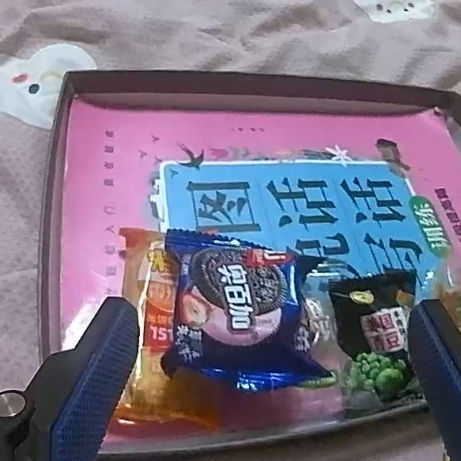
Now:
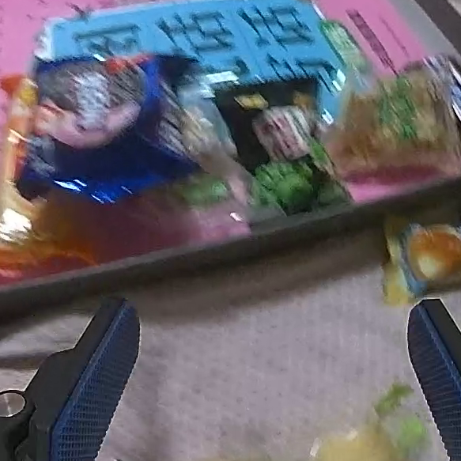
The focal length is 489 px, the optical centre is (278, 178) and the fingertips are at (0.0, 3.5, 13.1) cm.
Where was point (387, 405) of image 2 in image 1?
out of view
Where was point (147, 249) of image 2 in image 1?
[259, 419]
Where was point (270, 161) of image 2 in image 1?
[371, 352]
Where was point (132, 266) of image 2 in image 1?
[247, 436]
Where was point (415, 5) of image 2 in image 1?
out of view
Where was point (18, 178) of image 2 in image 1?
[159, 352]
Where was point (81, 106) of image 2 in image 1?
[227, 303]
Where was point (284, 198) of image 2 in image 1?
[378, 384]
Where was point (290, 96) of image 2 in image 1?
[394, 294]
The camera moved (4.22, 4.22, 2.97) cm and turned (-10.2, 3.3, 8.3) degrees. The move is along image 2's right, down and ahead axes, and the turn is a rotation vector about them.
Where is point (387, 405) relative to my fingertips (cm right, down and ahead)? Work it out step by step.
Match in image 1: out of view, so can't triangulate
Depth by eye ≈ 16.2 cm
Right of the camera ≈ 4.0 cm
Down from the camera ≈ 8.3 cm
Offset = (right, down, depth) - fingertips = (4.0, 8.3, 16.2) - (0.0, 3.5, 13.1) = (4.0, 4.8, 3.1) cm
Between the fingers? no
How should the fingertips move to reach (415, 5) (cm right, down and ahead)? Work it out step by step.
Match in image 1: out of view, so can't triangulate
Depth by eye ≈ 31.3 cm
Right of the camera ≈ 9.5 cm
Down from the camera ≈ -11.9 cm
Offset = (right, down, depth) - fingertips = (9.5, -11.9, 31.3) - (0.0, 3.5, 13.1) = (9.5, -15.4, 18.2) cm
Between the fingers? no
